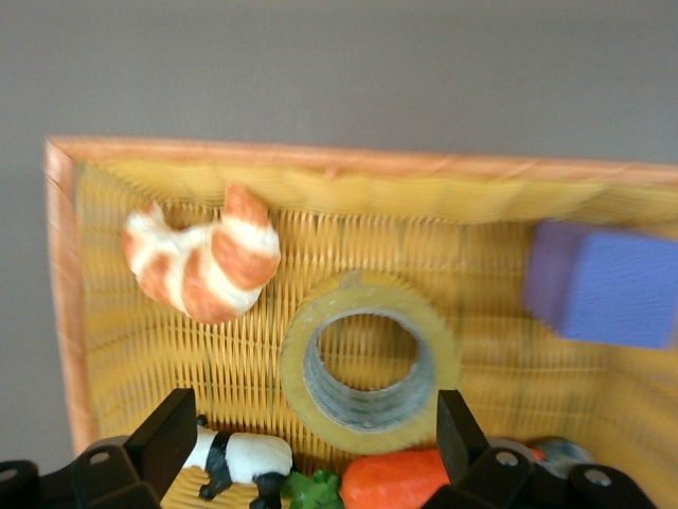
Describe the tape's position with the gripper's fingertips as the reference point: three values x, y, z in m, camera axes x right, y down, z forward.
Answer: [0.041, 0.046, 0.112]
